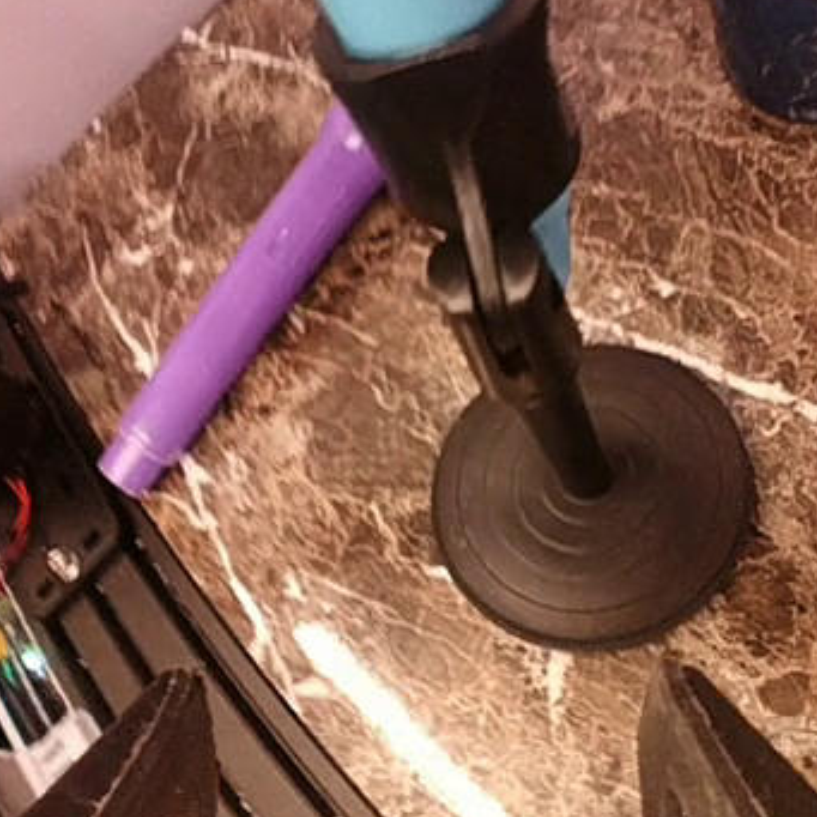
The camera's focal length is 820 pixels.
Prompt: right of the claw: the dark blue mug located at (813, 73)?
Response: yes

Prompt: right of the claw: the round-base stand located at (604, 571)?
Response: yes

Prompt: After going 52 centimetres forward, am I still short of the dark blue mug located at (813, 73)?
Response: no

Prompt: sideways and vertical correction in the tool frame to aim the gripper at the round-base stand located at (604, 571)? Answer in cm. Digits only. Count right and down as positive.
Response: [5.8, 10.5]

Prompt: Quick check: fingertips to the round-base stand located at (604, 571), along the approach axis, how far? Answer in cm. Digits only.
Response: 13.0

